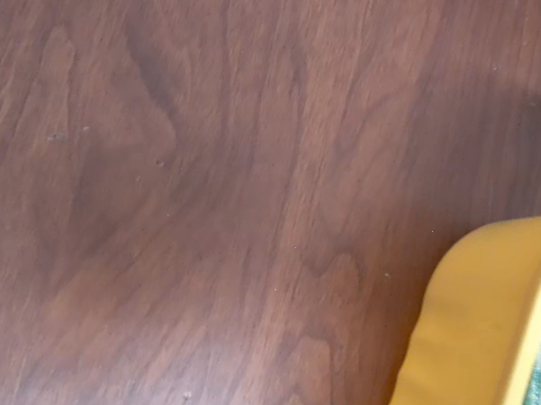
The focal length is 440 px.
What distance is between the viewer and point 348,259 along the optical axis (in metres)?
0.175

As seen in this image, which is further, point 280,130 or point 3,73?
point 280,130

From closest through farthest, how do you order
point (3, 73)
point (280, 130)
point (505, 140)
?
point (3, 73)
point (280, 130)
point (505, 140)

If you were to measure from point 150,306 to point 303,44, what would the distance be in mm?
106

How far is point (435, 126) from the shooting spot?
188 millimetres

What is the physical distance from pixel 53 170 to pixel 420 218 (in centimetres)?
14.0

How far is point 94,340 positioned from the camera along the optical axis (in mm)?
146

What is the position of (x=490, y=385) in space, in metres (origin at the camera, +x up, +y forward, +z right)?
(-0.052, 0.131, 0.066)

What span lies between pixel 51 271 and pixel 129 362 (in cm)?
3.9

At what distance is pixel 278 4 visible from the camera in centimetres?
16.9

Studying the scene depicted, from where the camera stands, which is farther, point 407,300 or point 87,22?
point 407,300

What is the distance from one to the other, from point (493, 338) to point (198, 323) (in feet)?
0.318

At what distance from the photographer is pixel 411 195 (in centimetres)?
18.4

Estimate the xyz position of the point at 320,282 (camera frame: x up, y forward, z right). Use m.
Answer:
(-0.030, 0.171, 0.019)

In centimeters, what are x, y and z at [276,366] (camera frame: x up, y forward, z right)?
(-5.8, 16.5, 0.2)

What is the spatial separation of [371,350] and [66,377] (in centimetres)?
11.3

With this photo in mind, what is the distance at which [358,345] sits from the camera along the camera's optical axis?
0.175 meters

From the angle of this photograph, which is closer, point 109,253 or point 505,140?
point 109,253

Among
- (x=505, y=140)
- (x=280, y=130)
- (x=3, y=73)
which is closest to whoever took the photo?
(x=3, y=73)

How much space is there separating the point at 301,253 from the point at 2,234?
0.101m

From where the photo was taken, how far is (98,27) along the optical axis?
14.9cm

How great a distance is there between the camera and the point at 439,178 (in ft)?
0.617

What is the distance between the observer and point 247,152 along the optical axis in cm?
16.4
